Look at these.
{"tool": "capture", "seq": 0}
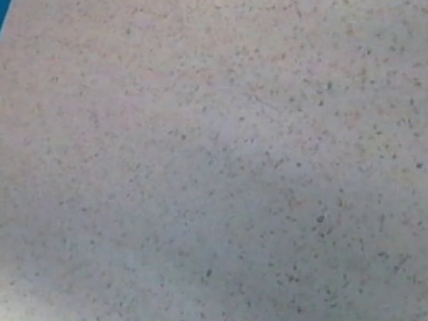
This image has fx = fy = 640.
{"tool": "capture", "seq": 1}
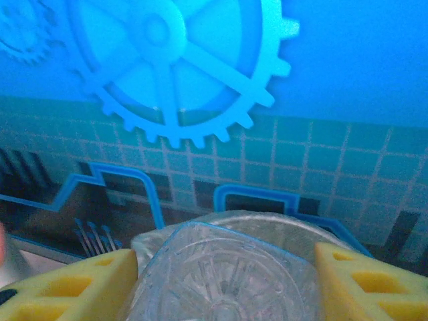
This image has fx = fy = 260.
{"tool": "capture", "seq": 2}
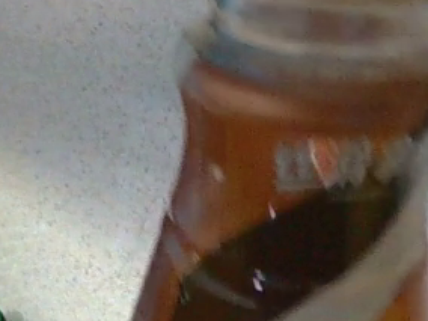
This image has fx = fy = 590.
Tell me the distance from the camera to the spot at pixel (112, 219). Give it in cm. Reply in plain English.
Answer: Around 43.8cm.
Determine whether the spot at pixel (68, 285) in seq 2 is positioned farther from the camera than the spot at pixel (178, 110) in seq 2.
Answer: Yes
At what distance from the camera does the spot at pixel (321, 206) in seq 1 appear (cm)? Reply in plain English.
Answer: Its depth is about 33.6cm.
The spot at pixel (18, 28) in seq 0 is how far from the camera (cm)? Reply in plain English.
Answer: Approximately 66.5cm.
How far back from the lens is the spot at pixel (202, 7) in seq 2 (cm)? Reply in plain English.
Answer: It's 33.3cm away.
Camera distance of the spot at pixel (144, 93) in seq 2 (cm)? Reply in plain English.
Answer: About 38.9cm from the camera.
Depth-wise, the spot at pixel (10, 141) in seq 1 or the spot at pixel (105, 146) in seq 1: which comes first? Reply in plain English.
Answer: The spot at pixel (105, 146) in seq 1 is closer.
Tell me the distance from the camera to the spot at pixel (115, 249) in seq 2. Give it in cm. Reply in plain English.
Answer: Roughly 44.0cm from the viewpoint.
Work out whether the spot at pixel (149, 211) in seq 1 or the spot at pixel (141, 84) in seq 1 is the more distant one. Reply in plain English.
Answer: Looks like the spot at pixel (149, 211) in seq 1.
